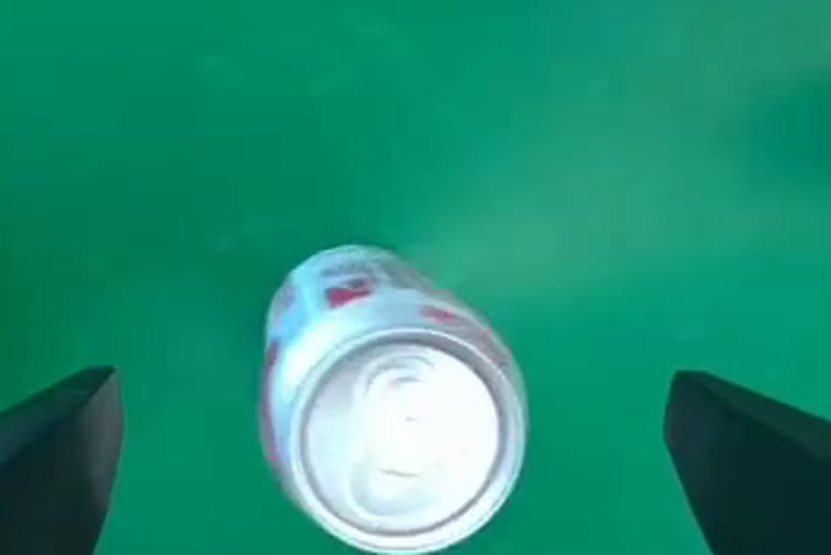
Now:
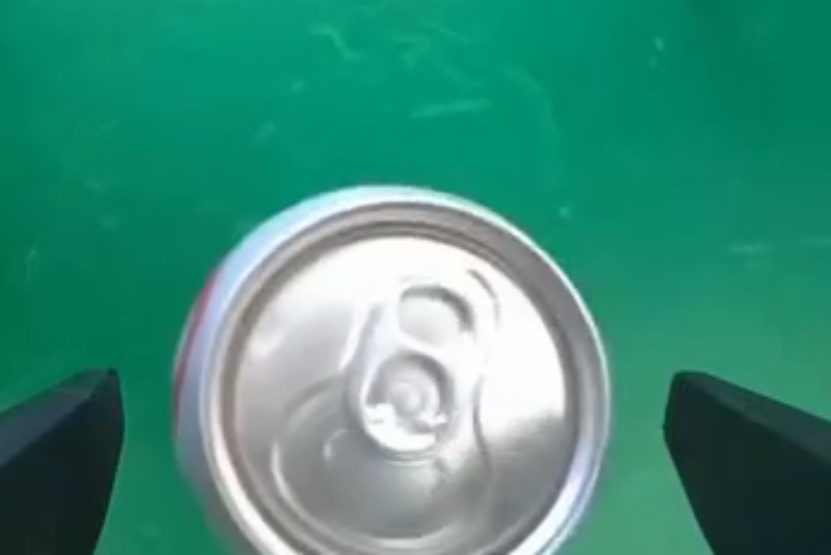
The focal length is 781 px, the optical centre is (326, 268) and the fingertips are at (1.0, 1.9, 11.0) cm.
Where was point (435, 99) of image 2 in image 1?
[319, 78]
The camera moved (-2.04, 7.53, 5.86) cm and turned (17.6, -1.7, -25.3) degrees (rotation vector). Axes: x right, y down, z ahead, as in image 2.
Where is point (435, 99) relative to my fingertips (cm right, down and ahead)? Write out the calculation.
Same point in image 1: (319, 78)
Lens distortion: small
Corrected for the turn = (319, 78) rotated by (-17.6, 1.7, 25.3) degrees = (370, 334)
Disparity in y = 334 - 99 = 235 px
Pixels from centre = 334 - 268 = 66 px
Depth = (focal length * move down - pixels from centre * move ahead) / disparity = (781 * 7.53 - 66 * 5.86) / 235 = (5880.93 - 386.76) / 235 = 5494.17 / 235 = 23.4 cm
Right of the camera = (x - centre x) * depth / focal length = (435 - 326) * 23.4 / 781 = 3.3 cm
Down from the camera = (y - centre y) * depth / focal length = (99 - 268) * 23.4 / 781 = -5.1 cm
From the fingertips = (right, down, depth) - fingertips = (3.3, -5.1, 23.4) - (1.0, 1.9, 11.0) = (2.3, -7.0, 12.4) cm
Between the fingers? no
